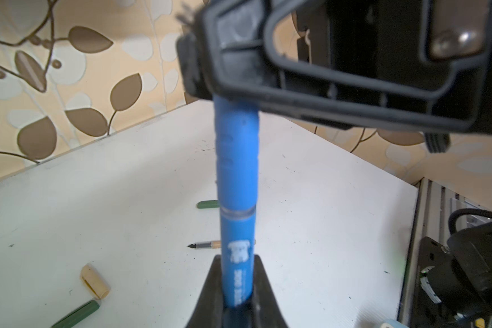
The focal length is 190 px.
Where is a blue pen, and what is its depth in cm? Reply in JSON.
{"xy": [235, 252], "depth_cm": 5.9}
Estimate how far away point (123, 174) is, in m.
0.443
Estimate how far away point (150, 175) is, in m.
0.446
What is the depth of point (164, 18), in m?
0.525
